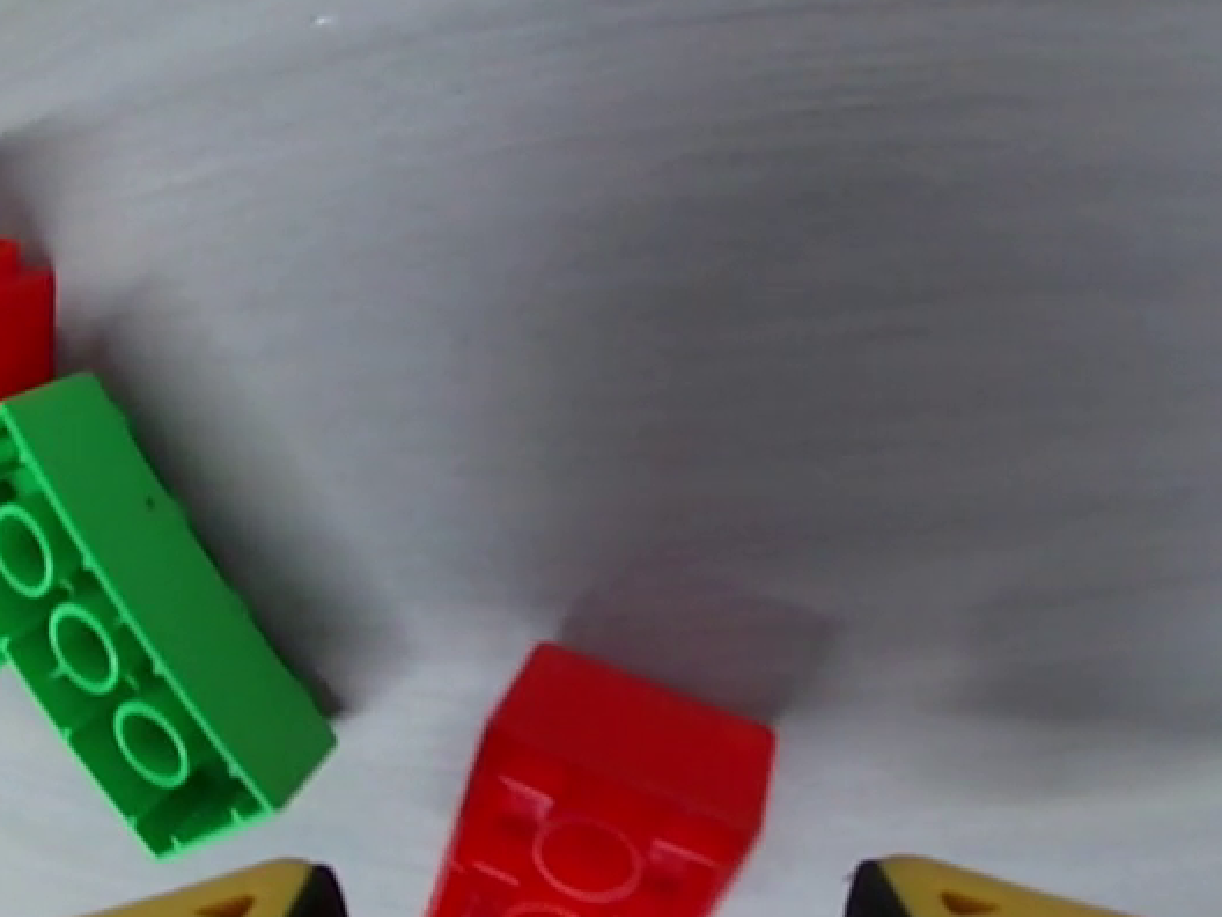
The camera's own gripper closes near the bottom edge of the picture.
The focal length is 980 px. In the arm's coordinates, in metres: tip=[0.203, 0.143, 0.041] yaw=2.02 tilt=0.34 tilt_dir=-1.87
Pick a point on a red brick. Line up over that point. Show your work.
Red brick: pixel (591, 837)
Spot straight below the gripper: (647, 886)
Offset right in the picture ≈ -0.006 m
Offset up in the picture ≈ 0.006 m
Picture right, in the arm's axes = (cos(yaw), sin(yaw)) = (cos(2.02), sin(2.02)) = (-0.434, 0.901)
Picture up, in the arm's axes = (-sin(yaw), cos(yaw)) = (-0.901, -0.434)
Move = offset right · picture right + offset up · picture up = -0.006 · (-0.434, 0.901) + 0.006 · (-0.901, -0.434) = (-0.003, -0.008) m
New position = tip + move = (0.203, 0.143) + (-0.003, -0.008) = (0.200, 0.135) m
Distance to move = √((-0.003)² + (-0.008)²) = 0.009 m
Lined up before the move (within 0.02 m)? 0.009 < 0.02, so yes
